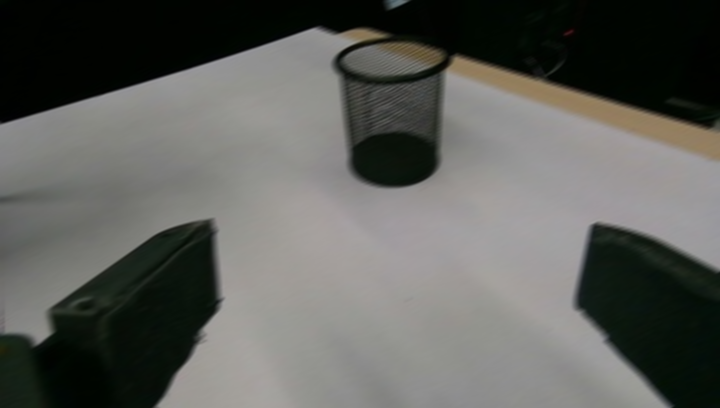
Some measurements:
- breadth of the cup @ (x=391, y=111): 0.076 m
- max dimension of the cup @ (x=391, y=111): 0.126 m
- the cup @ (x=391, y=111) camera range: 0.275 m
